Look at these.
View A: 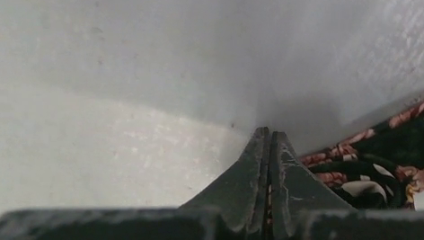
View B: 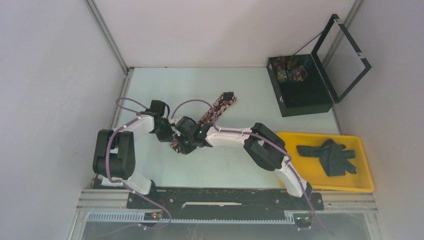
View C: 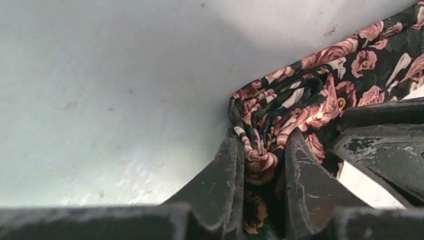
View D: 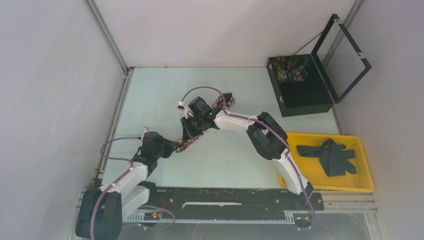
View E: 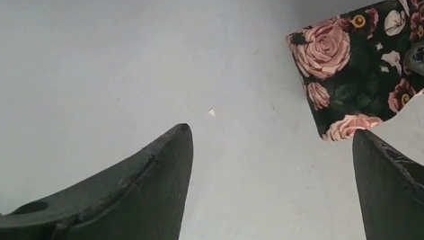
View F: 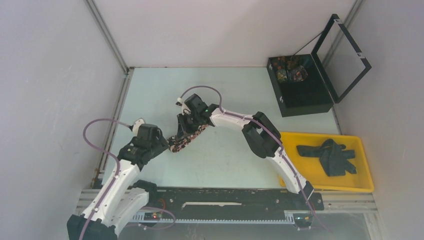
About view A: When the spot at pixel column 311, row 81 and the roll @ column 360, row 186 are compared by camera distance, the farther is the roll @ column 360, row 186.
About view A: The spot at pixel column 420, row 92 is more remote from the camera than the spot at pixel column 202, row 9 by 27 millimetres.
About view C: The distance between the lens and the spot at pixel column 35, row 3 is 105 millimetres.
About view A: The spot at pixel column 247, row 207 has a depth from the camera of 77 millimetres.
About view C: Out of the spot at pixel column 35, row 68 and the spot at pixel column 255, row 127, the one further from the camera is the spot at pixel column 255, row 127.
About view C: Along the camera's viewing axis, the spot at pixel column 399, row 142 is 137 millimetres out.
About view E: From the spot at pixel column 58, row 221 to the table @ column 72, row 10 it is 155 millimetres.
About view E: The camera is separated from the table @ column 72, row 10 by 199 millimetres.
